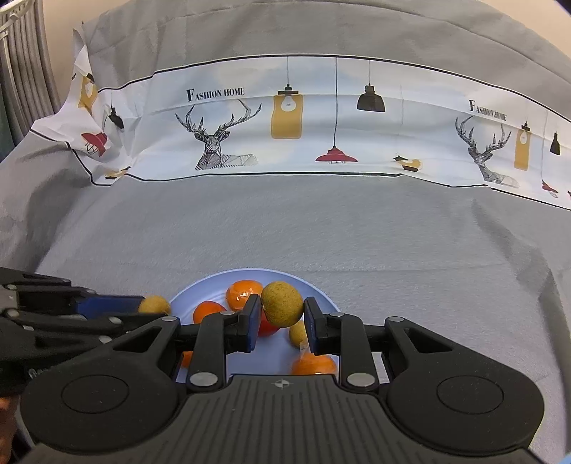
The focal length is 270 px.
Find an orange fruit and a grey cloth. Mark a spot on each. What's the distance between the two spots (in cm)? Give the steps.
Orange fruit: at (238, 292), depth ≈ 26.4 cm
Grey cloth: at (474, 263), depth ≈ 30.7 cm
Offset in the image plane ≈ 31.6 cm
Depth offset = 30.7 - 26.4 = 4.3 cm
Distance = √(offset in the image plane² + depth offset²) = √(31.6² + 4.3²) = 31.9 cm
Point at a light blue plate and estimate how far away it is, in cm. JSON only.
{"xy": [272, 356], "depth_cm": 24.0}
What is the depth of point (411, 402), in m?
0.046
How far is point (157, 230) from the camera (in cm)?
37.7
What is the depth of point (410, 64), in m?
0.421
